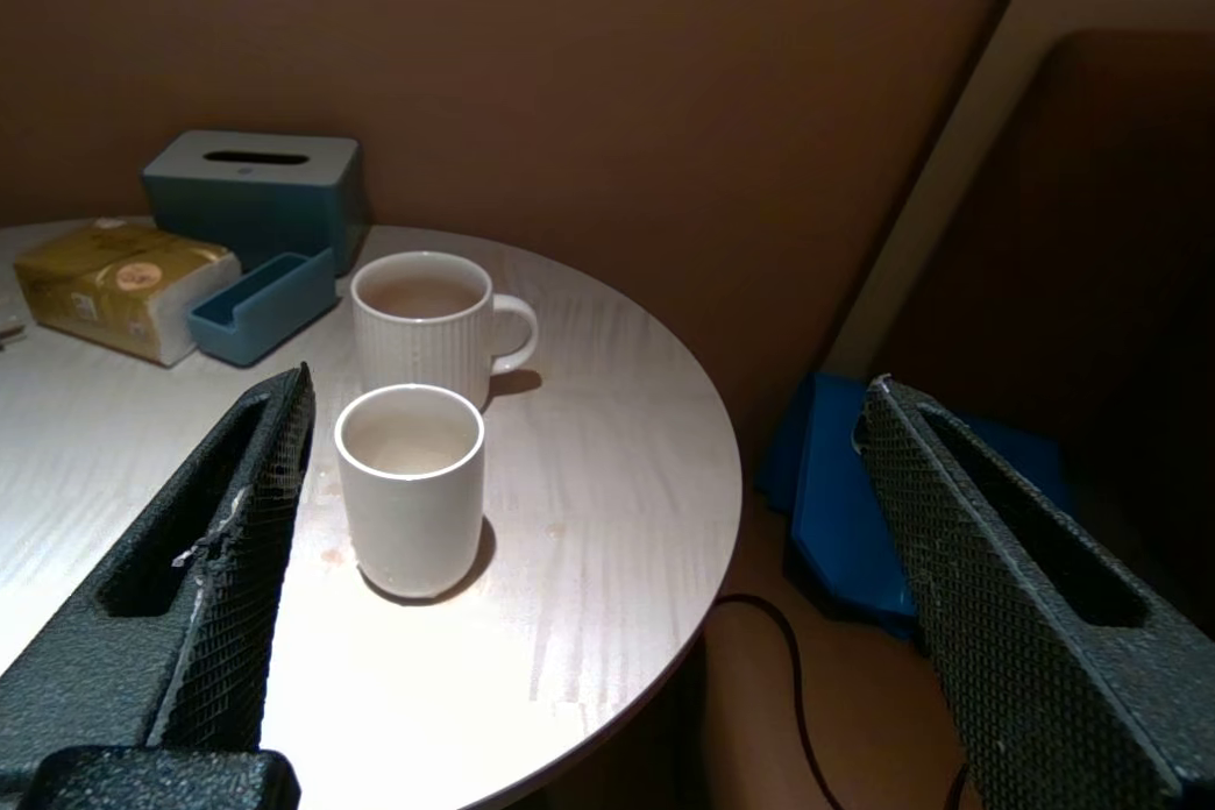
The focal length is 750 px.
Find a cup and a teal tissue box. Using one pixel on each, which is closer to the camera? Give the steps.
Cup: at (425, 295), depth: about 54.6 cm
Teal tissue box: at (260, 193), depth: about 63.2 cm
Depths: 54.6 < 63.2
Answer: cup
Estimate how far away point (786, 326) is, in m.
0.900
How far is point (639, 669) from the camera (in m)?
0.383
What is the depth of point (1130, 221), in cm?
71.7
